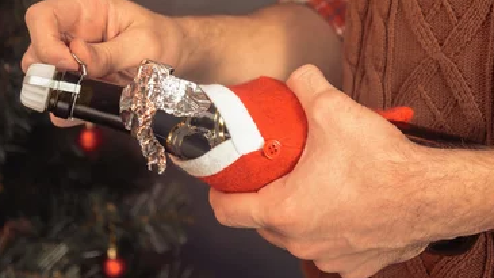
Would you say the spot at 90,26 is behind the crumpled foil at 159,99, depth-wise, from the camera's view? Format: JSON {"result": true}
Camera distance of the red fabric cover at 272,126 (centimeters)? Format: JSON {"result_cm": 60.4}
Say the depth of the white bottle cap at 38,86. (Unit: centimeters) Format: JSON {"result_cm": 63.0}
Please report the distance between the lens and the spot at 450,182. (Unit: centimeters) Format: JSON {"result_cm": 61.8}
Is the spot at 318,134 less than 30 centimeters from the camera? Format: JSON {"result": false}
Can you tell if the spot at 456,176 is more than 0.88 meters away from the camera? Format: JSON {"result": false}
